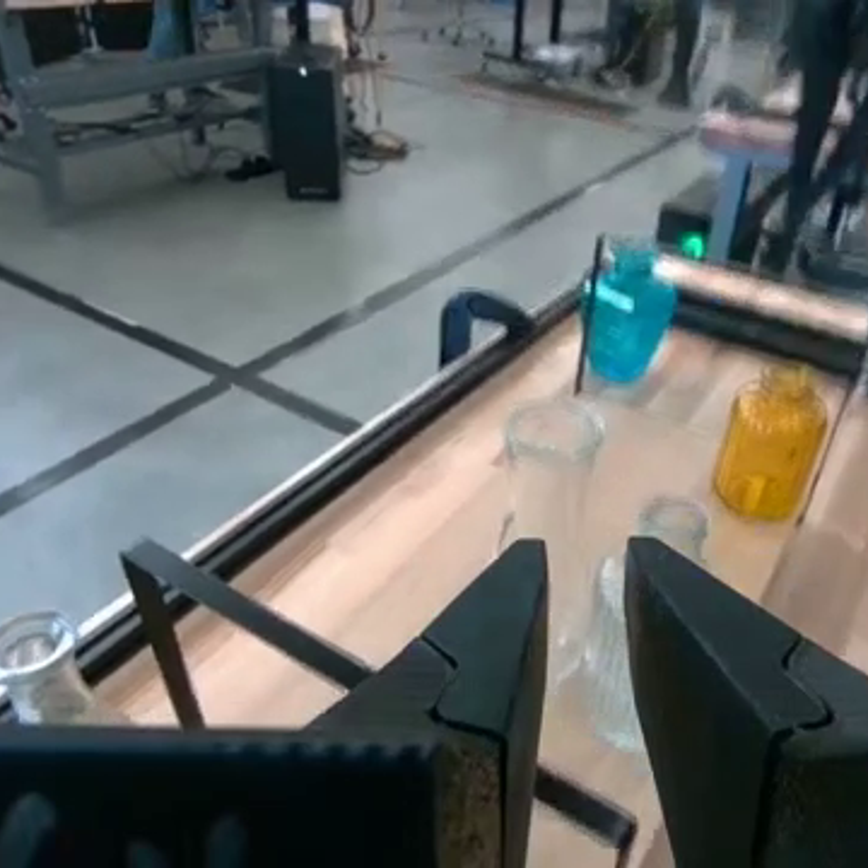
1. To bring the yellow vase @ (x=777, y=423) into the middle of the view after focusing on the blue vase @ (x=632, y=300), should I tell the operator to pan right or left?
right
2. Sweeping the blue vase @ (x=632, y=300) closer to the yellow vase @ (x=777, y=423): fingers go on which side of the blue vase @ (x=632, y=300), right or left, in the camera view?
left
